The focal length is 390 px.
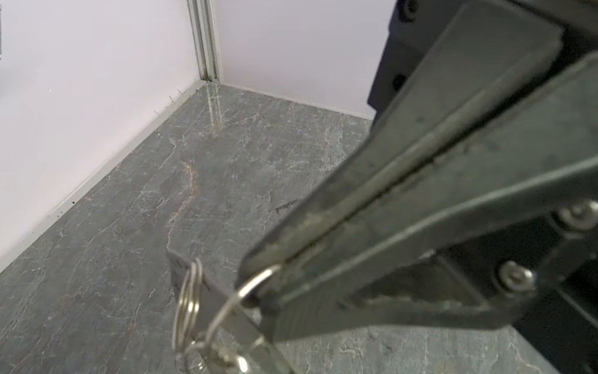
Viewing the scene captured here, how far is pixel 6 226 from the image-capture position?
48.5 centimetres

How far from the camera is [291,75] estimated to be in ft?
2.54

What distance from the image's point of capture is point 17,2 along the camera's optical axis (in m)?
0.44

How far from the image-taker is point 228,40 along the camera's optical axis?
2.570 ft

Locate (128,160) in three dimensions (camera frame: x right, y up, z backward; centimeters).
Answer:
(-28.6, 4.1, -61.7)

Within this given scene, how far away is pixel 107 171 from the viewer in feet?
1.96

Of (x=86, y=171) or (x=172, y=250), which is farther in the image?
(x=86, y=171)

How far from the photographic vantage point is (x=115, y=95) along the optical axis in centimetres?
62.2

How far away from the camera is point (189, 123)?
68.9cm

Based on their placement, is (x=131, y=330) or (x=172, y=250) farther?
(x=172, y=250)

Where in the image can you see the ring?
[189,308]

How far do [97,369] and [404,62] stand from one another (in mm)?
415

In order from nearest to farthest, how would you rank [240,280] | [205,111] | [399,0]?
[240,280], [399,0], [205,111]

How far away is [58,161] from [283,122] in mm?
372

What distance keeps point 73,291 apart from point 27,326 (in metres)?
0.06

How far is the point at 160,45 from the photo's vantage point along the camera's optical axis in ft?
2.28

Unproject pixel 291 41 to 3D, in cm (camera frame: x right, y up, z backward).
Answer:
(-2.1, 24.6, -73.1)

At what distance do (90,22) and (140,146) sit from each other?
0.633 ft
